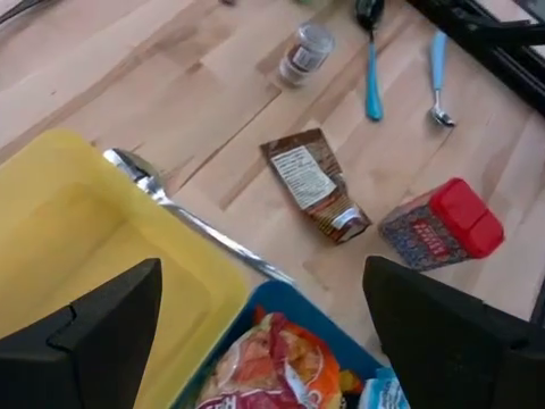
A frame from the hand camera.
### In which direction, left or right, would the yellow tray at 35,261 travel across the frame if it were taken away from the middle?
left

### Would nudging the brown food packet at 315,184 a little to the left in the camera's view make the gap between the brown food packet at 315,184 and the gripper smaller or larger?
smaller

